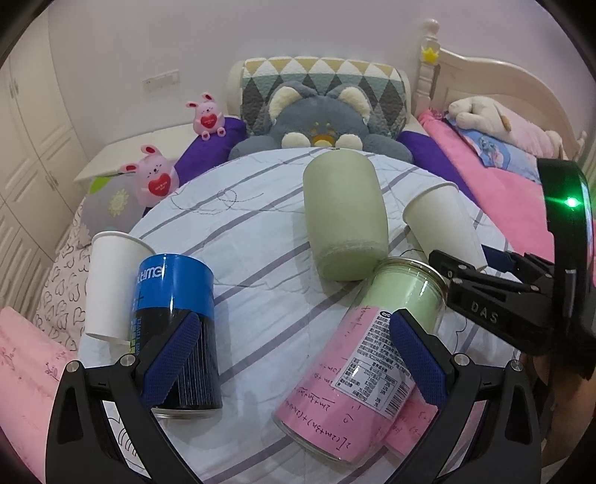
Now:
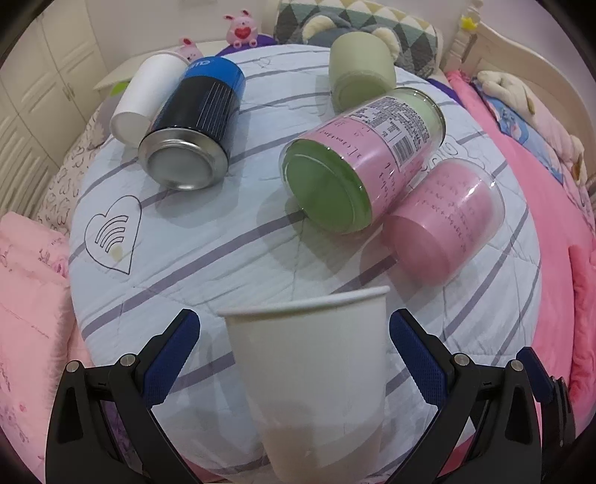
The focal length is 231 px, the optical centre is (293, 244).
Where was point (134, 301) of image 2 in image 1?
out of view
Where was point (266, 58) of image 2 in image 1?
[231, 190]
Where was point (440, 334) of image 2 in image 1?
hidden
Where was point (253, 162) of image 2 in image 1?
[243, 383]
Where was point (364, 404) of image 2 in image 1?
out of view
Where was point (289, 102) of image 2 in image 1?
[266, 277]
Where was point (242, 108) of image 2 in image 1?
[217, 295]
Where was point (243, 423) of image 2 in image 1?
out of view
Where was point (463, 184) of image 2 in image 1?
hidden
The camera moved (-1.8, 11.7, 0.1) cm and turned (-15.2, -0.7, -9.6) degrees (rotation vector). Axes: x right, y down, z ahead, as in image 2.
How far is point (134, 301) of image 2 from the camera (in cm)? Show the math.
Match in image 1: out of view, so can't triangulate
Estimated depth ≈ 12.1 cm
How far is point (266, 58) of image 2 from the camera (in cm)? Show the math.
Match in image 1: (231, 190)
Lens distortion: too large to triangulate
Estimated depth ≈ 25.0 cm
